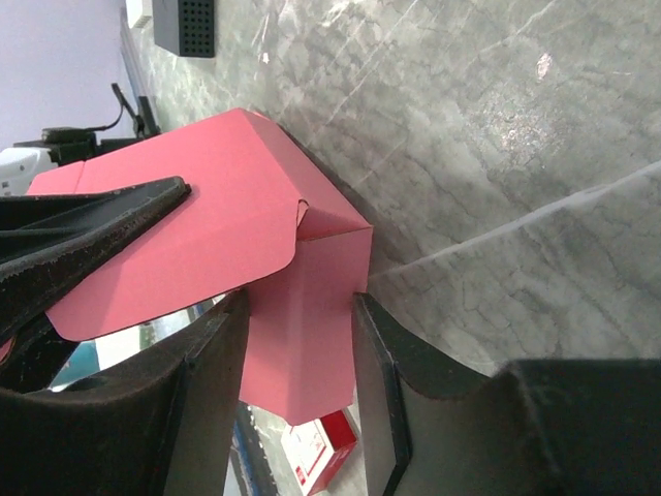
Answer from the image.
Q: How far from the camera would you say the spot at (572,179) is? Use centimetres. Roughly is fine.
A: About 11 centimetres.
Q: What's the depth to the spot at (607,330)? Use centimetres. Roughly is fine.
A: Somewhere near 11 centimetres.
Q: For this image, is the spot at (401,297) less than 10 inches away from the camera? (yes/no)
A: Yes.
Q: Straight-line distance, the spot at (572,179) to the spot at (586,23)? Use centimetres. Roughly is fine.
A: About 4 centimetres.
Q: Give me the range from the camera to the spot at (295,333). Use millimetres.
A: That's 155 millimetres.
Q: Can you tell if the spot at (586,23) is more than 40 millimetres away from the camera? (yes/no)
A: Yes.
